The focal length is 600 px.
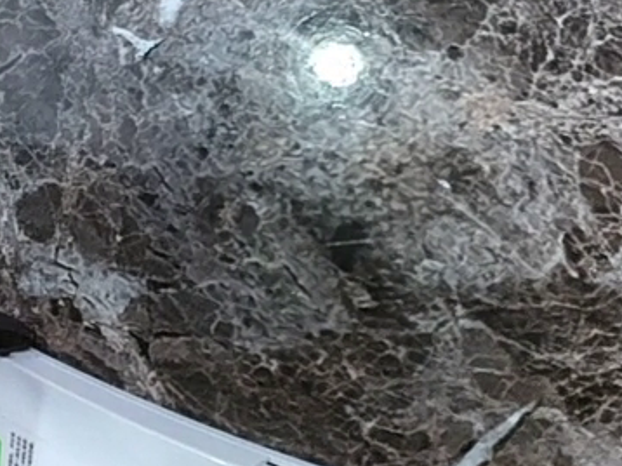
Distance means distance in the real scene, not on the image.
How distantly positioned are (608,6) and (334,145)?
6.6 cm

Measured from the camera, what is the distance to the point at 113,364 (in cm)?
13.5

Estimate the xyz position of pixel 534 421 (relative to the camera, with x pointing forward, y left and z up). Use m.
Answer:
(0.105, -0.042, -0.037)

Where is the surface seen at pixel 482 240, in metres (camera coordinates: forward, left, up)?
(0.112, -0.033, -0.002)

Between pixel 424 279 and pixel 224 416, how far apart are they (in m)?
0.05

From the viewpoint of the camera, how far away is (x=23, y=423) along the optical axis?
121 mm

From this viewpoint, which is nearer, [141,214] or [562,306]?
[562,306]

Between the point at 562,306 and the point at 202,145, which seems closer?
the point at 562,306

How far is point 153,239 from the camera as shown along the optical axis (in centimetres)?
13.5

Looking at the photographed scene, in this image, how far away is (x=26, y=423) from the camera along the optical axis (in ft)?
0.40

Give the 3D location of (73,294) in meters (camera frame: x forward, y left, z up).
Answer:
(0.140, 0.059, -0.016)

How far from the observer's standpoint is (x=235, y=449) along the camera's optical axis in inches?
4.45

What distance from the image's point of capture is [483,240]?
0.11m

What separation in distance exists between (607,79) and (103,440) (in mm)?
127

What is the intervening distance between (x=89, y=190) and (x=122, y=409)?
2.19 inches

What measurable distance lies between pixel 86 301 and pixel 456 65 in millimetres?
102

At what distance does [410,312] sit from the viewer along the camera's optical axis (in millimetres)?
115

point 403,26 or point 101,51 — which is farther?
point 101,51

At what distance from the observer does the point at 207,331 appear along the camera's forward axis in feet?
0.42

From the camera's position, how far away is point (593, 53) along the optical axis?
0.11 metres

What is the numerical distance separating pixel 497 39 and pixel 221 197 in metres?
0.07
